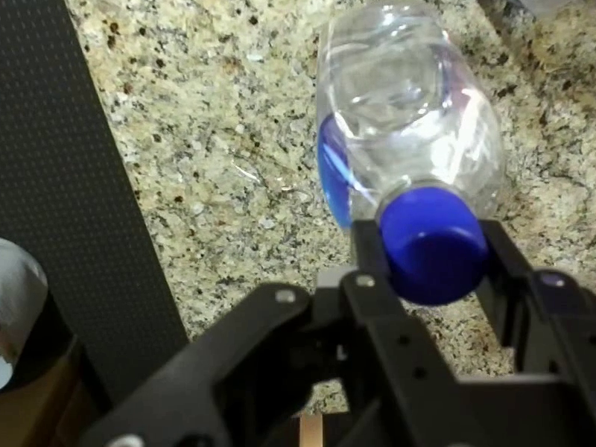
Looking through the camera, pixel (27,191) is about 1622 millimeters away.
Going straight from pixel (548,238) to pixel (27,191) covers 1518 millimeters.
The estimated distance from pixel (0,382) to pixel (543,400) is 1786 millimeters.
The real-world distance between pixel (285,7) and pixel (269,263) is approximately 232 millimeters.
